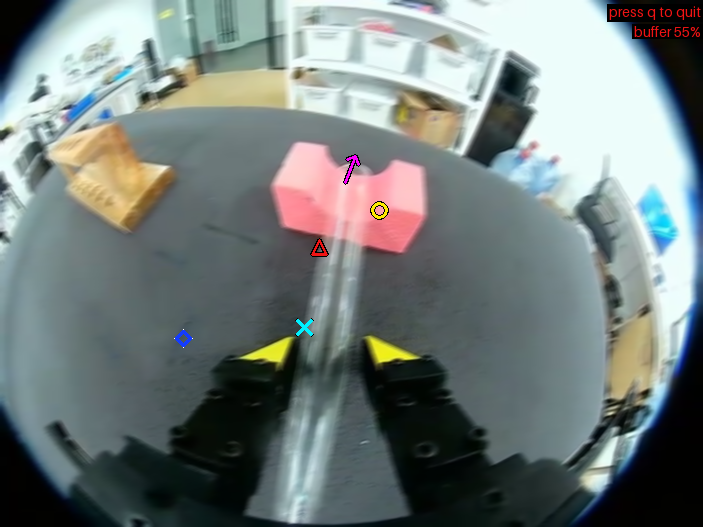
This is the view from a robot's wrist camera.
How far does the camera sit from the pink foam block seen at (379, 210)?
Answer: 126 mm
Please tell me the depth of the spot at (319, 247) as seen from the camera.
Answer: 144 mm
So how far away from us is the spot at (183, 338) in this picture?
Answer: 106 mm
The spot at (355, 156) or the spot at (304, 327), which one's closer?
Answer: the spot at (304, 327)
